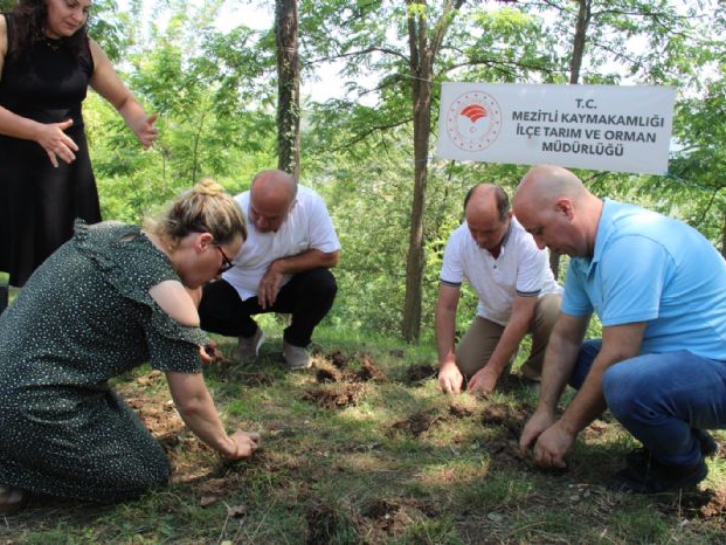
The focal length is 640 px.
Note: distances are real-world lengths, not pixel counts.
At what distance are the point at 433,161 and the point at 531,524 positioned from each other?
43.3 feet

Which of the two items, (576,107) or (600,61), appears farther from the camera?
(600,61)

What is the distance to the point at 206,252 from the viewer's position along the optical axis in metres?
2.33

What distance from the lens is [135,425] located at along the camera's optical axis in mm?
2528

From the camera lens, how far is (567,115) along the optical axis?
552 cm

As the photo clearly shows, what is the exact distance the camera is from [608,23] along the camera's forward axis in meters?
9.14

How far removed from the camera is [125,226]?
7.86ft

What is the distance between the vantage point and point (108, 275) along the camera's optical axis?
2181mm

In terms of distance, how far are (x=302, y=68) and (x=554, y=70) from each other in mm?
3692

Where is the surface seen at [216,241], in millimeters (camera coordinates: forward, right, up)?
(2338, -533, 113)

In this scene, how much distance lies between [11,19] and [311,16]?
21.6 feet

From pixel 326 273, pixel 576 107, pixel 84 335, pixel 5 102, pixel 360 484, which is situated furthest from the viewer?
pixel 576 107

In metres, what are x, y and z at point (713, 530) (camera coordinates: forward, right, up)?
(2.32, 1.26, -0.93)

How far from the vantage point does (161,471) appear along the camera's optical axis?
2.52 m

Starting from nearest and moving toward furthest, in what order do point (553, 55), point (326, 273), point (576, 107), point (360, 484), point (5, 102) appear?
point (360, 484) → point (5, 102) → point (326, 273) → point (576, 107) → point (553, 55)

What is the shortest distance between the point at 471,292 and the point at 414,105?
249 inches

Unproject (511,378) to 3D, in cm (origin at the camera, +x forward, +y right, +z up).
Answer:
(435, 100, -71)

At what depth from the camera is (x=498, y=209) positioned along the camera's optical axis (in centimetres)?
375

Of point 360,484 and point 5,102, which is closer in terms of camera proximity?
point 360,484

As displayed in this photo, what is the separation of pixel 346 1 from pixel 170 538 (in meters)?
8.37

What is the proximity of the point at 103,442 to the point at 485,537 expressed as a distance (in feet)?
4.62

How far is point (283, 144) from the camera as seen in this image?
22.9 feet

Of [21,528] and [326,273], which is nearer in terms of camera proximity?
[21,528]
